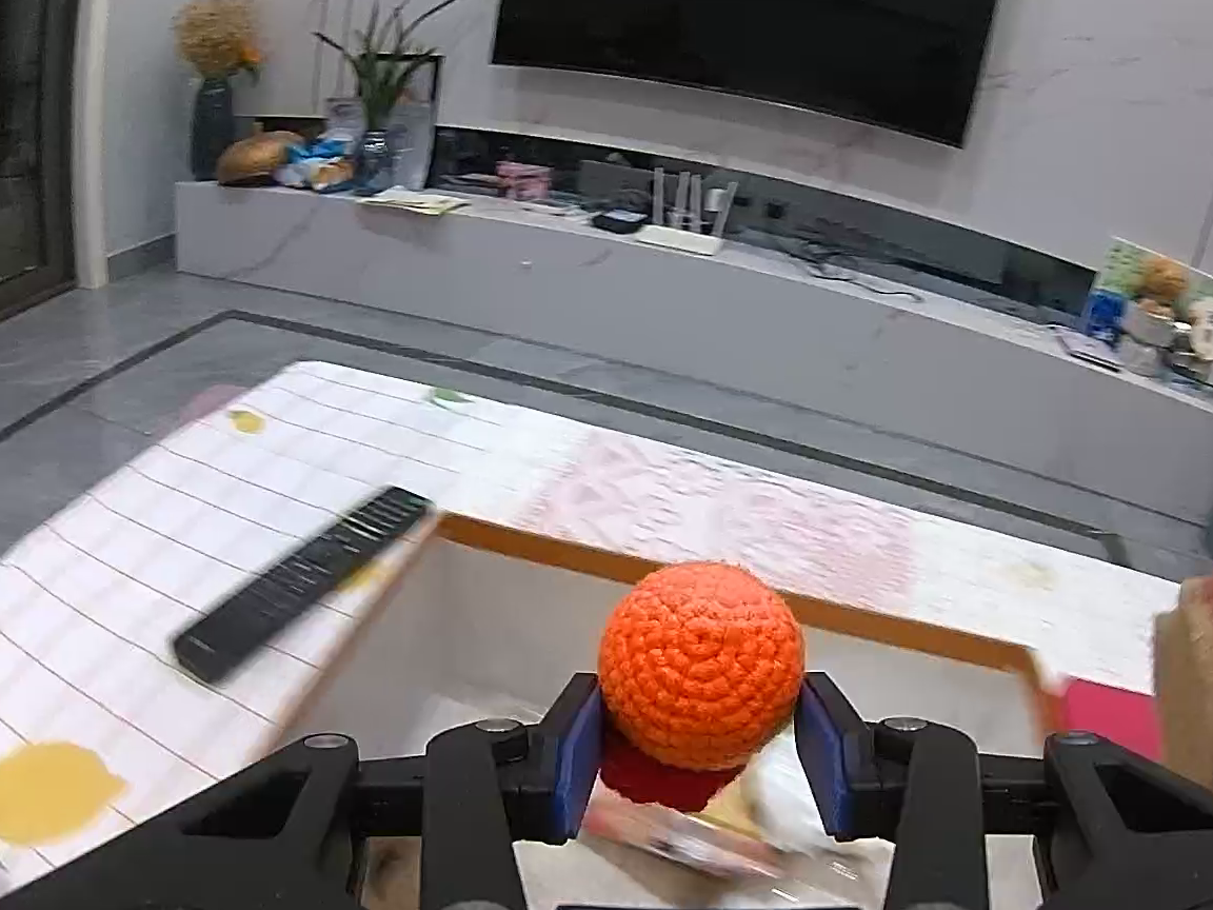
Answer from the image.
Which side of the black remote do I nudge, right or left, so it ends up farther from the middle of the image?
right
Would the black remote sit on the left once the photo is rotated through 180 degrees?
no
